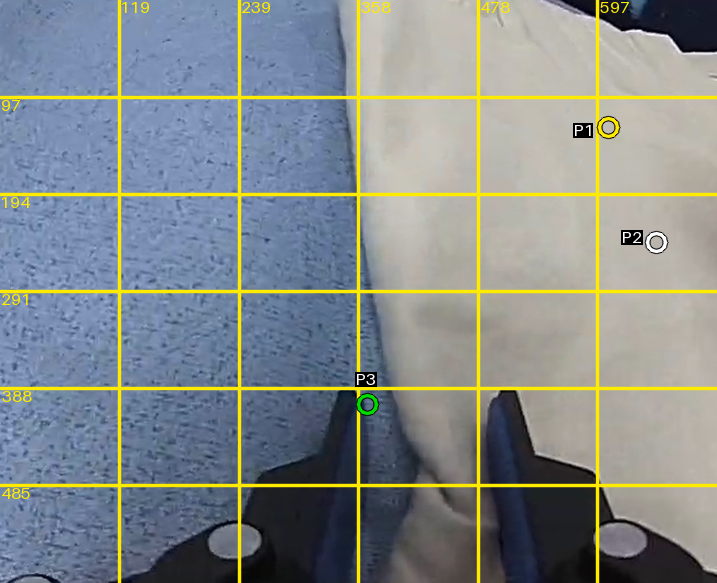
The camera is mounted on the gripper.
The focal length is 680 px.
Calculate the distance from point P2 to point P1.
~43 millimetres.
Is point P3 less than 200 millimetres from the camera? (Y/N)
Y.
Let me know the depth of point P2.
~164 millimetres.
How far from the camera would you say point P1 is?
~187 millimetres.
